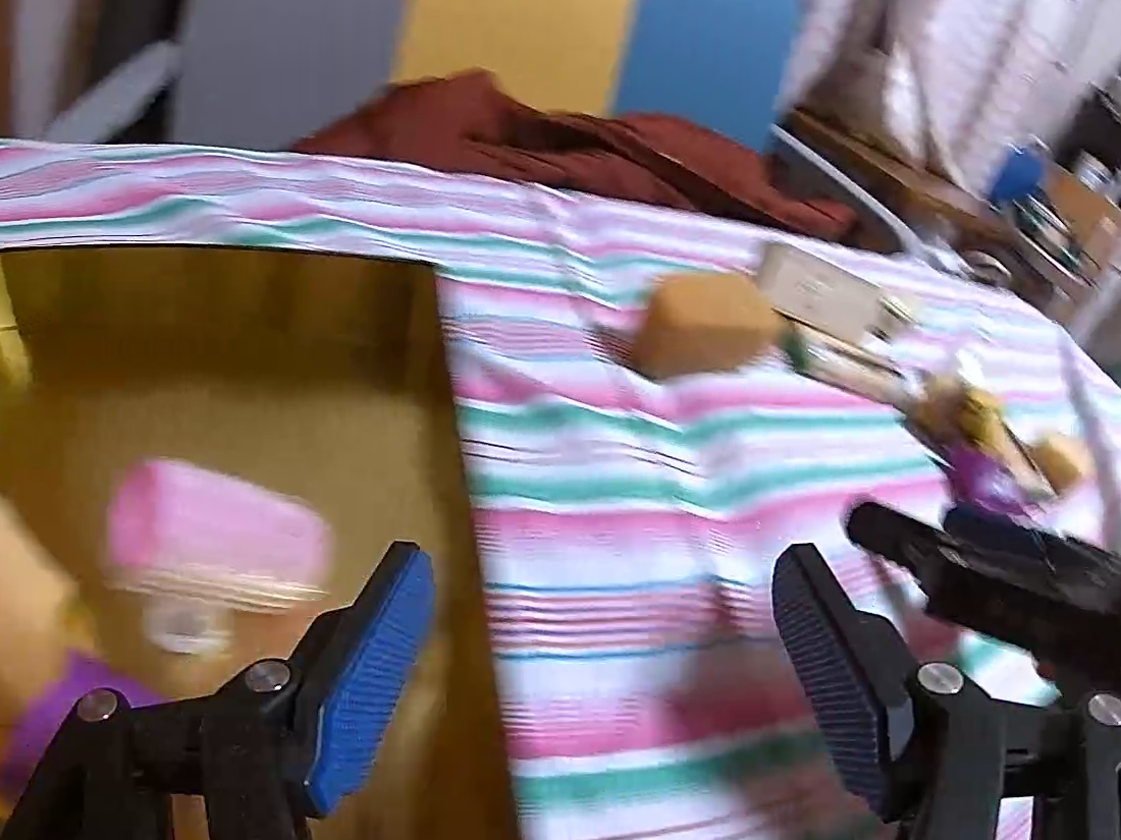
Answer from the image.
Moving the tan foam block seen at <703, 321> horizontally to reach the shallow gold tin seen at <296, 372>: right or left? left
Is the tan foam block seen at <703, 321> broader than 10cm? True or false? False.
